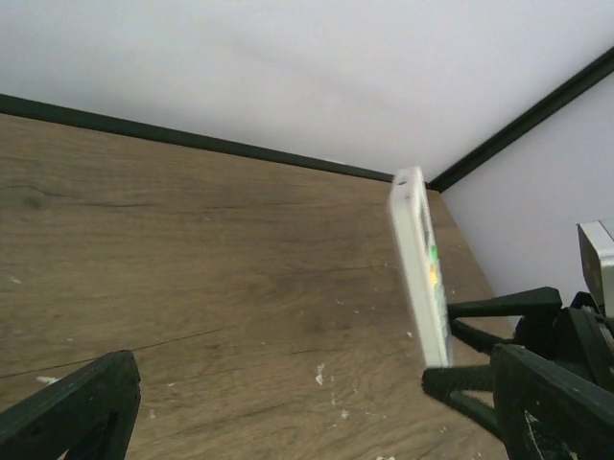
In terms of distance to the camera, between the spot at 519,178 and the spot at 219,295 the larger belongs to the spot at 519,178.
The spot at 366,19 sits 42.3 centimeters from the camera.
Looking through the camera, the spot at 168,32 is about 35.9 centimeters away.
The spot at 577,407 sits 6.3 centimeters from the camera.
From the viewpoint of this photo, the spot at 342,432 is 36.9 centimeters away.
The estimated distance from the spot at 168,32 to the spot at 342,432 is 42.6 centimeters.
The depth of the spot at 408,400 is 44.6 centimeters.
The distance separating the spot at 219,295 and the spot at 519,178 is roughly 67.4 centimeters.
